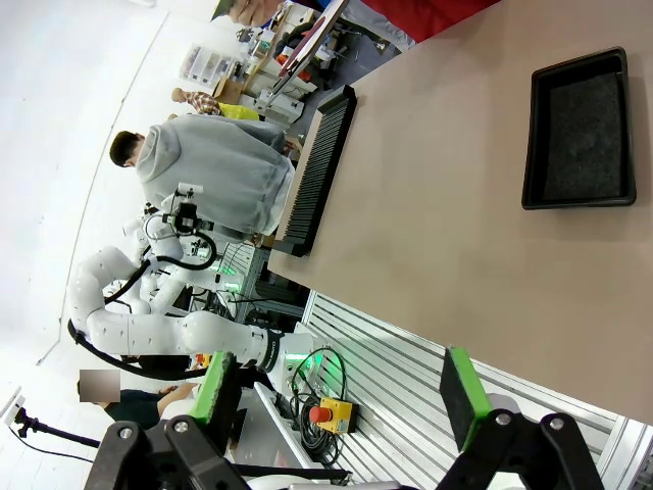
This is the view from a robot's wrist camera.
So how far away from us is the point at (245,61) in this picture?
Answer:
491.4 cm
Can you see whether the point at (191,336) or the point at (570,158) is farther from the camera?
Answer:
the point at (191,336)
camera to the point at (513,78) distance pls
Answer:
45.1 cm
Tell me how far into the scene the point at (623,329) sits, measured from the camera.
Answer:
24.9 cm
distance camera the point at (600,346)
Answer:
26.6 cm
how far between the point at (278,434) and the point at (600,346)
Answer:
95.4 cm
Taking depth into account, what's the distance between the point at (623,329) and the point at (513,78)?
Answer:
38.4 cm
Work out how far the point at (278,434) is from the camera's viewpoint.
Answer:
100.2 cm
